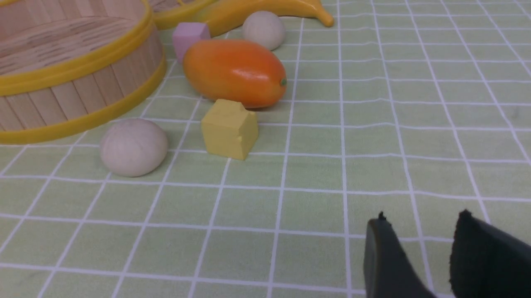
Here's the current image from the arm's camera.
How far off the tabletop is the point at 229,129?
3.3 cm
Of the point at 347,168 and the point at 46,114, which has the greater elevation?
The point at 46,114
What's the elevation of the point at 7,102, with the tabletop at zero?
4.6 cm
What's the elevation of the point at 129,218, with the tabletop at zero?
0.0 cm
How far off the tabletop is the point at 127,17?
3.3 cm
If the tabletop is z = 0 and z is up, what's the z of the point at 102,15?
3.1 cm
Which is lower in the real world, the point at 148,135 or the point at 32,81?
The point at 148,135
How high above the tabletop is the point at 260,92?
3.0 cm
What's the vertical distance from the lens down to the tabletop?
22.1 cm
